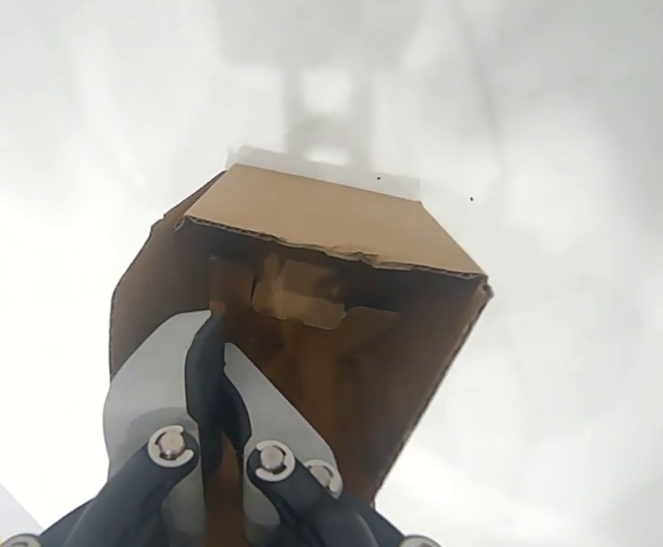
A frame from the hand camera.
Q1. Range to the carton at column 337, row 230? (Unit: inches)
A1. 5

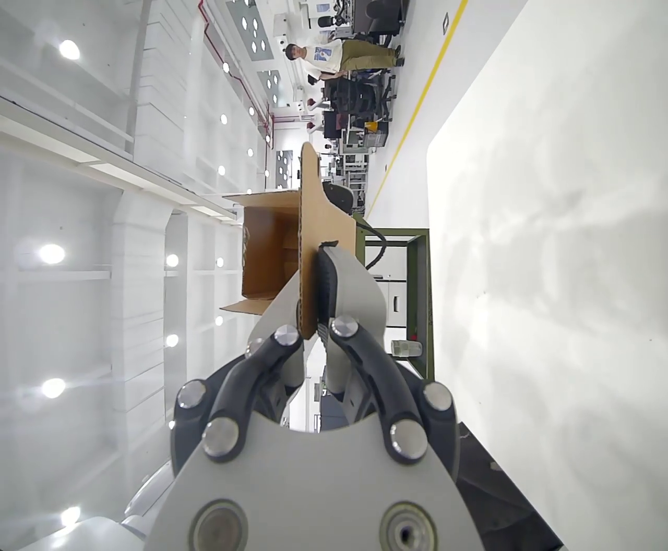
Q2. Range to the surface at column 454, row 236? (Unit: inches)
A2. 19

